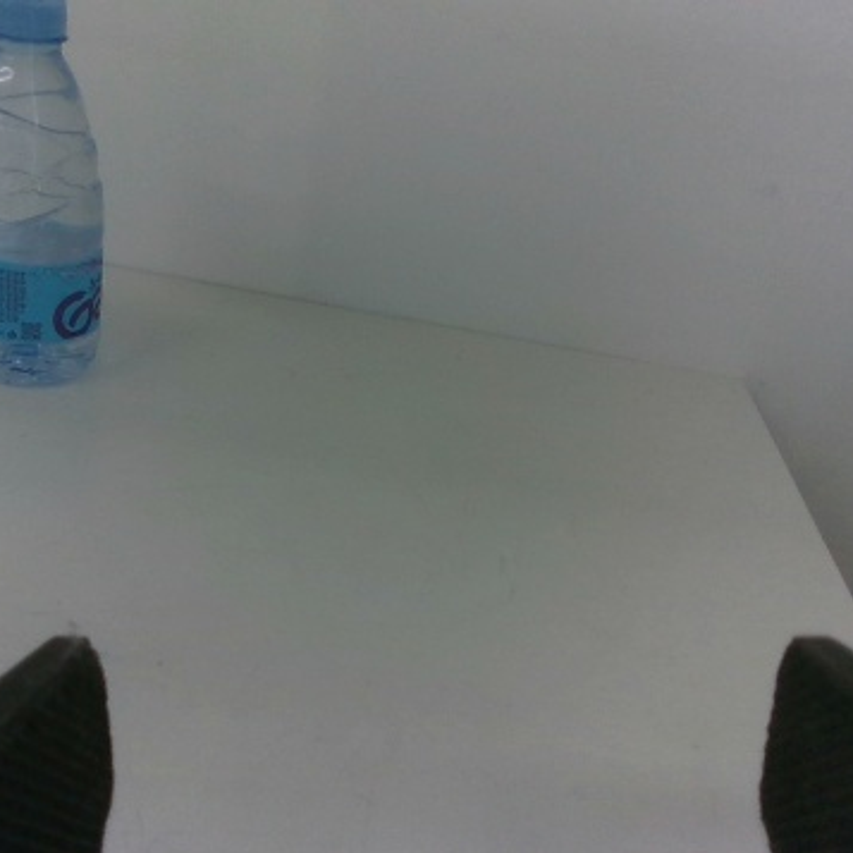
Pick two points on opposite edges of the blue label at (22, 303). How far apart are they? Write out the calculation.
Physical size ≈ 3.6 cm
Endpoints: (20, 341), (26, 265)
Size in the image = √((26 − 20)² + (341 − 265)²) = 76 px
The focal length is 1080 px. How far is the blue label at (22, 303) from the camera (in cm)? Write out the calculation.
Distance from the camera = focal length × physical size / size in the image = 1080 × 3.6 / 76 = 51.2 cm
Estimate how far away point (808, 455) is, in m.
0.692
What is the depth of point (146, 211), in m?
0.630
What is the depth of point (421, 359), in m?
0.604
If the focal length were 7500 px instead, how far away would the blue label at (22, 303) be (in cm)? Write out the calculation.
Distance from the camera = focal length × physical size / size in the image = 7500 × 3.6 / 76 = 355.3 cm
